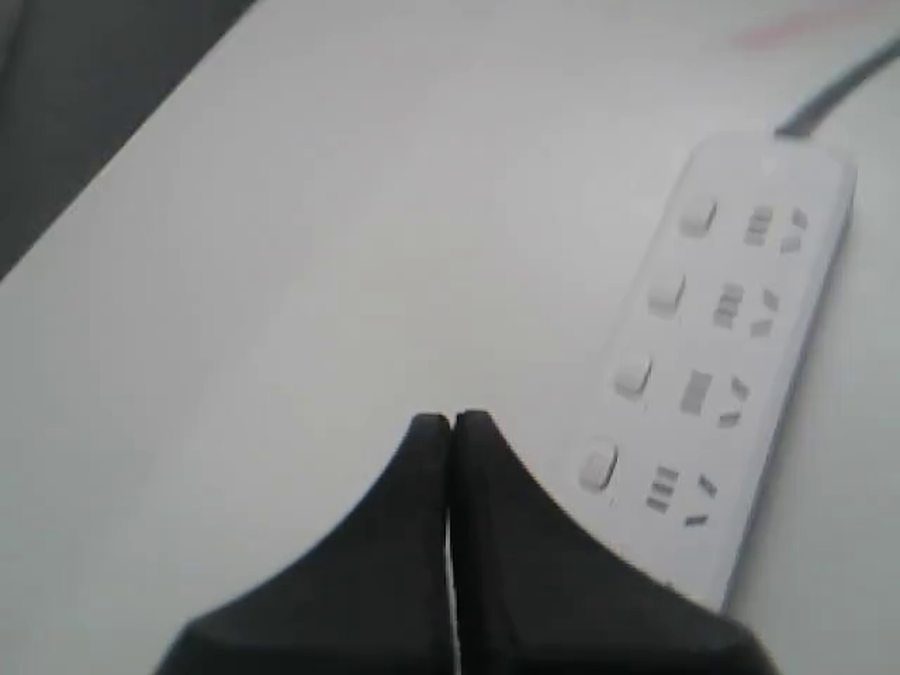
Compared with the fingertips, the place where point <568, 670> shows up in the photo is lower.
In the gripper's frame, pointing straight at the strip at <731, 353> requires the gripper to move down.
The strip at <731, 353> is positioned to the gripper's right.
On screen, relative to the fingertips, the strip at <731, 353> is higher.
